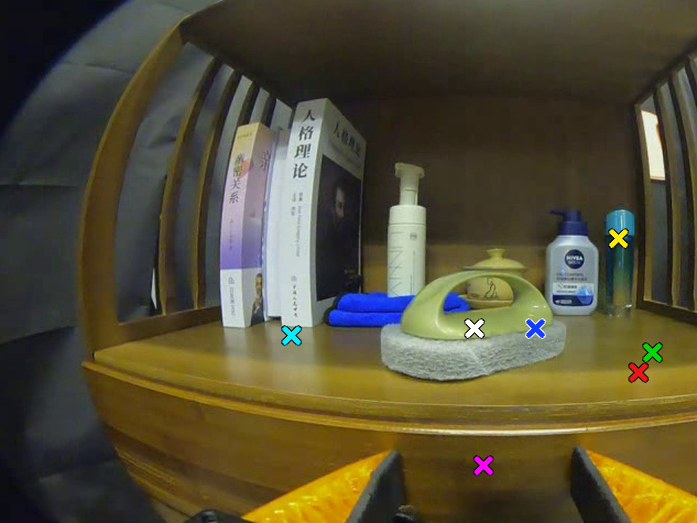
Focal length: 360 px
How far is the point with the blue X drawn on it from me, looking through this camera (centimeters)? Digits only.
19.2

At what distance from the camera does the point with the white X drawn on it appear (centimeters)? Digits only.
17.8

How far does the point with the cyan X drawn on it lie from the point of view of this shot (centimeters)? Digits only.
30.8

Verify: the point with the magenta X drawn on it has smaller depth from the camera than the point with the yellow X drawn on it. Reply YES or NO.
YES.

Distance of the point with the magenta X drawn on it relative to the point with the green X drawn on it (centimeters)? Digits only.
15.6

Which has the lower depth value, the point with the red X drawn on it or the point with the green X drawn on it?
point with the red X drawn on it

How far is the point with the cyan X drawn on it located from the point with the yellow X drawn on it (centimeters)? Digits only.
36.4

